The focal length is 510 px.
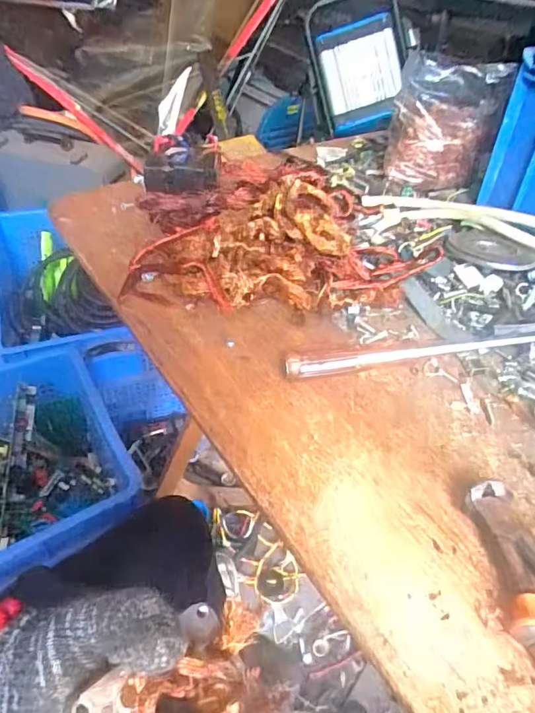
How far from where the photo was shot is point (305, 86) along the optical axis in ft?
6.91

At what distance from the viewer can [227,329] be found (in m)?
0.47

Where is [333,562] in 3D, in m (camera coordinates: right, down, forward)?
(0.040, 0.126, 0.313)

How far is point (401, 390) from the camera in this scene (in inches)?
16.70

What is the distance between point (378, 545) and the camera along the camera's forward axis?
32.3cm

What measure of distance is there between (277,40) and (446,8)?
0.89 m

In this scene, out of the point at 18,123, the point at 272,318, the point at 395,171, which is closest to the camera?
the point at 272,318

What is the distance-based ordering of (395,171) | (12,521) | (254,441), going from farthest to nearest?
(12,521), (395,171), (254,441)

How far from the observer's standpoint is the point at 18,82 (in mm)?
1405

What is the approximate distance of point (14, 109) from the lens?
4.840ft

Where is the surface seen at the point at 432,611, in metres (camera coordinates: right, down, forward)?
(0.095, 0.147, 0.294)

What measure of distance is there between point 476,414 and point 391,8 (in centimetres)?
111.3

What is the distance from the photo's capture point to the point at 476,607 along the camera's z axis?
0.968 ft

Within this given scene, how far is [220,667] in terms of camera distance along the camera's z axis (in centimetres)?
24.4

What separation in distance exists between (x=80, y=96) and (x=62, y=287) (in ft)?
2.19

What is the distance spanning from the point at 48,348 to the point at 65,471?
0.24 meters

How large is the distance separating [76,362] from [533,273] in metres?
0.79

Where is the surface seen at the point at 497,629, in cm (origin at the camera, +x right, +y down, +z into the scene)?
(12.8, 15.2, 28.4)

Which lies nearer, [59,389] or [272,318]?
[272,318]

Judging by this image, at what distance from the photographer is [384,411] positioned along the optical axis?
0.41m

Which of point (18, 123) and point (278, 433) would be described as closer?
point (278, 433)

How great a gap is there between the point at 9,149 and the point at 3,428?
1038 mm

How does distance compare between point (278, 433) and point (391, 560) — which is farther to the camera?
point (278, 433)
